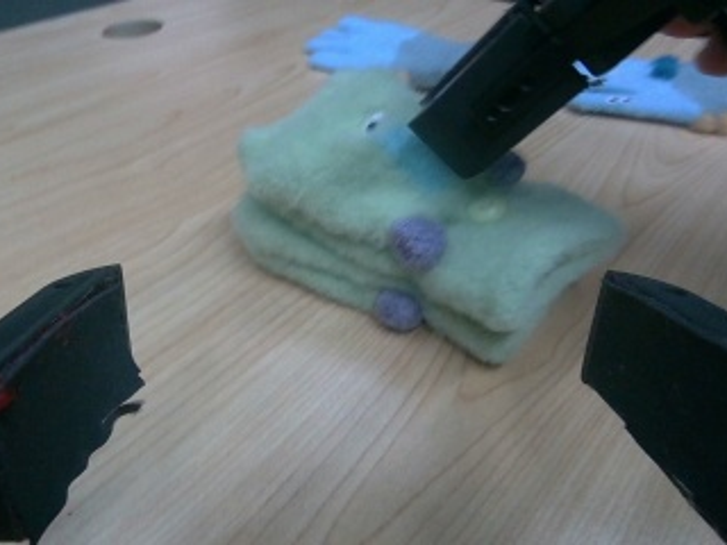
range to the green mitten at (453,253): 14.3 centimeters.
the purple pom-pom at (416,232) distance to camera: 14.1 centimeters.
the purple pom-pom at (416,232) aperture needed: 1.5 centimeters.
